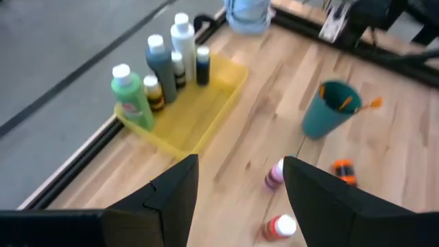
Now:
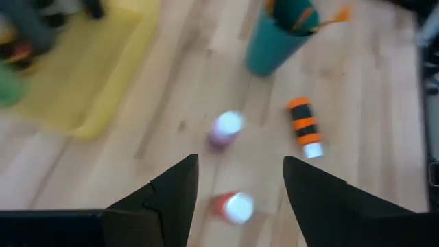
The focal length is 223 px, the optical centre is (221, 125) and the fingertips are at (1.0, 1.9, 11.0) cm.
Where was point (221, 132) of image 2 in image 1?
[277, 173]
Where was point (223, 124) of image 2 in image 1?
[279, 168]
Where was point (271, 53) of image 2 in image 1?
[322, 123]
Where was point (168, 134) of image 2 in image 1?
[238, 169]
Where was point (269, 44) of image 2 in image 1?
[320, 116]
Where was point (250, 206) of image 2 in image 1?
[294, 224]
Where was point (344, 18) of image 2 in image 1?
[377, 105]
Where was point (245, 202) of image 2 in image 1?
[290, 220]
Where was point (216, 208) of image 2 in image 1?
[265, 231]
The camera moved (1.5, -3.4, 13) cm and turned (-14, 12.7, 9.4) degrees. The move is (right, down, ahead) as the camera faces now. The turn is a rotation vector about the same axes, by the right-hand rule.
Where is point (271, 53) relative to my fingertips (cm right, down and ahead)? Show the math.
In image 1: (322, 123)
Lens distortion: small
Corrected for the turn = (322, 123) rotated by (14, -12.7, -9.4) degrees = (264, 57)
Parallax in x = 264 - 271 = -7 px, too small to triangulate
Depth ≈ 32.2 cm
Right of the camera = (x - centre x) * depth / focal length = (271 - 221) * 32.2 / 223 = 7.2 cm
Down from the camera = (y - centre y) * depth / focal length = (53 - 125) * 32.2 / 223 = -10.4 cm
From the fingertips = (right, down, depth) - fingertips = (7.2, -10.4, 32.2) - (1.0, 1.9, 11.0) = (6.2, -12.3, 21.2) cm
Is that point where the fingertips would close? no
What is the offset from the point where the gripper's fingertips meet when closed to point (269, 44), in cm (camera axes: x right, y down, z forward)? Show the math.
In image 1: (320, 116)
Lens distortion: small
Corrected for the turn = (320, 116) rotated by (14, -12.7, -9.4) degrees = (261, 50)
Parallax in x = 261 - 269 = -8 px, too small to triangulate
Depth ≈ 30.8 cm
Right of the camera = (x - centre x) * depth / focal length = (269 - 221) * 30.8 / 223 = 6.6 cm
Down from the camera = (y - centre y) * depth / focal length = (44 - 125) * 30.8 / 223 = -11.2 cm
From the fingertips = (right, down, depth) - fingertips = (6.6, -11.2, 30.8) - (1.0, 1.9, 11.0) = (5.6, -13.1, 19.8) cm
Is that point where the fingertips would close? no
